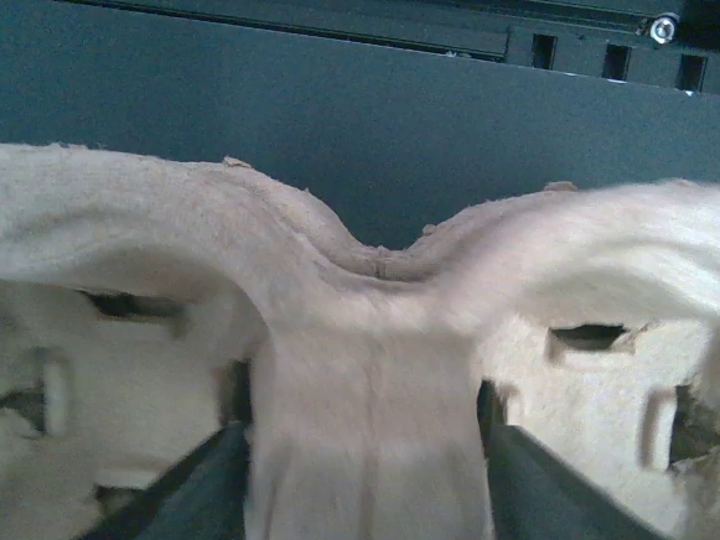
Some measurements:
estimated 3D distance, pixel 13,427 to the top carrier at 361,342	0.087 m
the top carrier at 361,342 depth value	0.076 m
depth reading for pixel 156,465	0.110 m
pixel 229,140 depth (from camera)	0.188 m
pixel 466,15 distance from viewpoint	0.216 m
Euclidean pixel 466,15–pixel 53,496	0.229 m
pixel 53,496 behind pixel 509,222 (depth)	0.028 m
